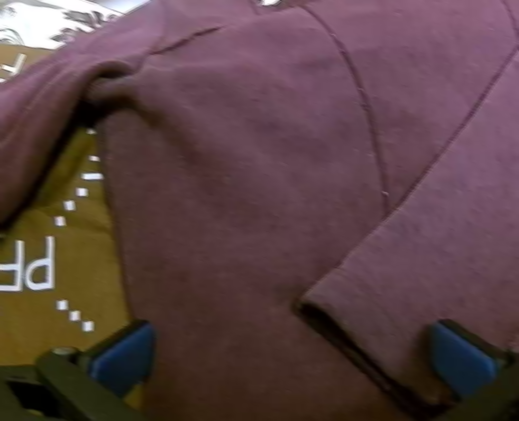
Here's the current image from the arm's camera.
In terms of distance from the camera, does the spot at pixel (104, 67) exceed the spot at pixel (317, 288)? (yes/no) Yes
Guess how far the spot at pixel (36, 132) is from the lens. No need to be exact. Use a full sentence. The camera's distance to the spot at pixel (36, 132) comes out to 181 mm.
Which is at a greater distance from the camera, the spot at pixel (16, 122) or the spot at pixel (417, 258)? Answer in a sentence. Of the spot at pixel (16, 122) and the spot at pixel (417, 258), the camera is farther from the spot at pixel (16, 122).
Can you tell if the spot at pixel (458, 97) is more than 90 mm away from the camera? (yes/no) Yes
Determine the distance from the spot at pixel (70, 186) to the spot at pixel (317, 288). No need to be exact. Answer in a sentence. The 3D distance between the spot at pixel (70, 186) and the spot at pixel (317, 288) comes to 128 mm.
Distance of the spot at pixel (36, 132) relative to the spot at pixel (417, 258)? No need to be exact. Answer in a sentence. Going straight from the spot at pixel (417, 258) to the spot at pixel (36, 132) covers 178 mm.
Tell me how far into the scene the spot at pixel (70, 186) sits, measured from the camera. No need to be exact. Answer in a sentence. The spot at pixel (70, 186) appears at a camera distance of 195 mm.
